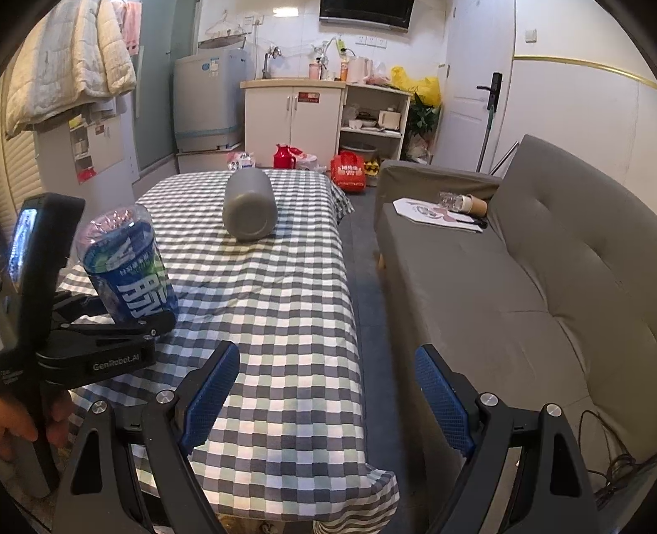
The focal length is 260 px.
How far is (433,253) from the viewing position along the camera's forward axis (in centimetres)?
72.1

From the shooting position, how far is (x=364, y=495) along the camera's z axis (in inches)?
4.57

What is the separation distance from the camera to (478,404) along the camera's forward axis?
6.5 centimetres

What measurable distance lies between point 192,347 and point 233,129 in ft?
6.458

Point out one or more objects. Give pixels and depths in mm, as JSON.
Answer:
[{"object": "table", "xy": [287, 288], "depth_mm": 257}, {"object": "cup", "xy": [127, 267], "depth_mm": 143}, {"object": "grey sofa", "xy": [515, 267], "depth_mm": 721}, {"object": "grey cylinder", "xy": [249, 208], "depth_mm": 290}]

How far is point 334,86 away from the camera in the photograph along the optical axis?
1.492m

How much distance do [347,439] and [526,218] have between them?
96.4cm

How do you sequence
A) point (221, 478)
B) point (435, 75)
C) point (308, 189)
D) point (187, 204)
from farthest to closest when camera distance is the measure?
point (435, 75) > point (308, 189) > point (187, 204) > point (221, 478)

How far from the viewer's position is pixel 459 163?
4.886 ft

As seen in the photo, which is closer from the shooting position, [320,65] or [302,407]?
[302,407]

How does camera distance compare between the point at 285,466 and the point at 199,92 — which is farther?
the point at 199,92

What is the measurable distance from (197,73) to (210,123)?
0.440m

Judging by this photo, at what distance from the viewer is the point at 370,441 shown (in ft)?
1.833

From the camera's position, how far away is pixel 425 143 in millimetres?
1935

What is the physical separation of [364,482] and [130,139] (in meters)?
1.871

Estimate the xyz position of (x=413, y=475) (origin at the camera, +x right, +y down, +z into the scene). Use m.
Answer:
(0.218, 0.530, 0.466)

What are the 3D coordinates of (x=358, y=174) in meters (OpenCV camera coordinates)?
(0.210, -0.652, 1.728)

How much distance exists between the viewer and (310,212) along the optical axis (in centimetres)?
39.2
